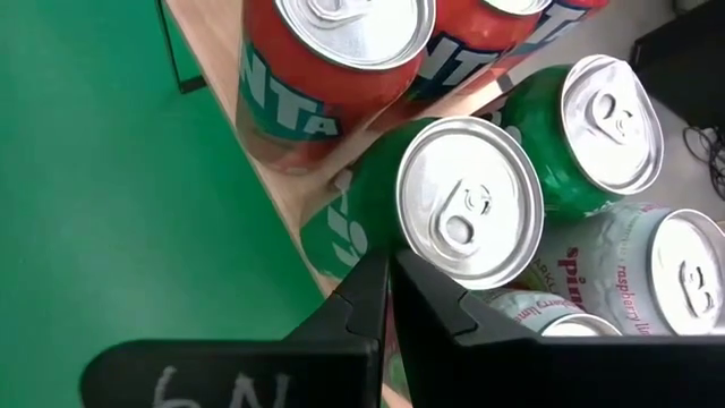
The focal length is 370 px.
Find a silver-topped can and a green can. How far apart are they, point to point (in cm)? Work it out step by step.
Silver-topped can: at (537, 309), depth: about 12.7 cm
Green can: at (578, 111), depth: about 13.4 cm
Difference in the image plane: about 7.3 cm
Depth difference = 13.4 - 12.7 = 0.7 cm
Total distance = sqrt(difference in the image plane^2 + depth difference^2) = sqrt(7.3^2 + 0.7^2) = 7.3 cm
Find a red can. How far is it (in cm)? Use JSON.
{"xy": [555, 26], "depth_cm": 17.9}
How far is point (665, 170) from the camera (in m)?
1.83
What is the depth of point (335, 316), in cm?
6.4
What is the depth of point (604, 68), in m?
0.14
